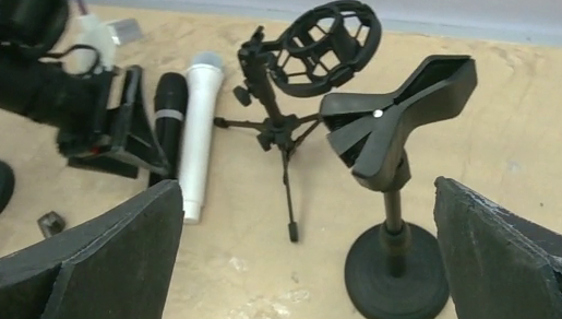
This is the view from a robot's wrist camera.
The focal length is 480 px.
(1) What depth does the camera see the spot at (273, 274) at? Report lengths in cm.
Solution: 52.7 centimeters
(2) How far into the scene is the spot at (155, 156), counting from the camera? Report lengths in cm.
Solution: 53.3 centimeters
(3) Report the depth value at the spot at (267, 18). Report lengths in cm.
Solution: 70.6 centimeters
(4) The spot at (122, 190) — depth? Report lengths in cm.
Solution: 62.1 centimeters
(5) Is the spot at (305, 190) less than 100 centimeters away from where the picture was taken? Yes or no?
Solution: yes
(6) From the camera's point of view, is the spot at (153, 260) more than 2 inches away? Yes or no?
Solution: yes
